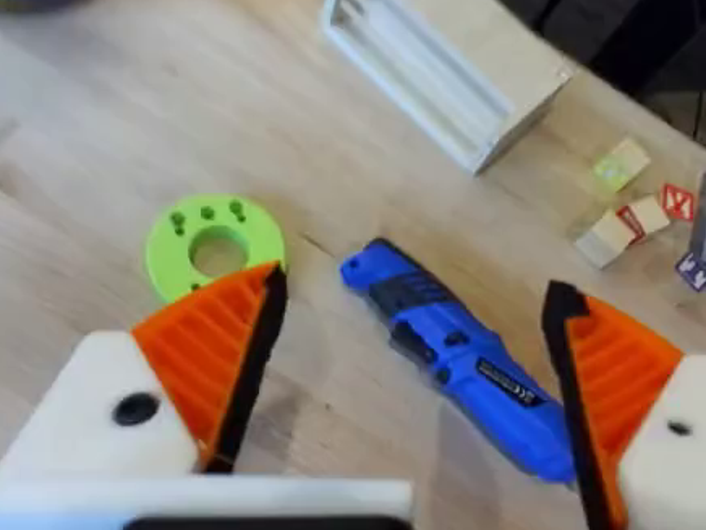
* **depth of the blue screwdriver at x=463, y=380:** 0.376 m.
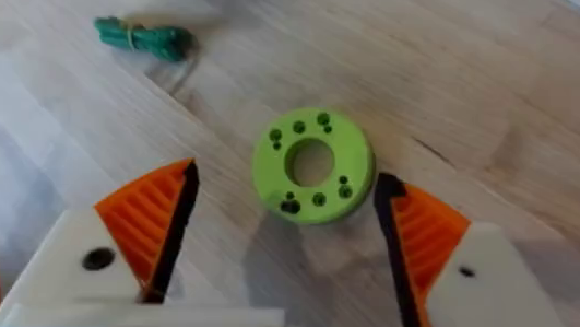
* **depth of the spot at x=412, y=136:** 0.295 m.
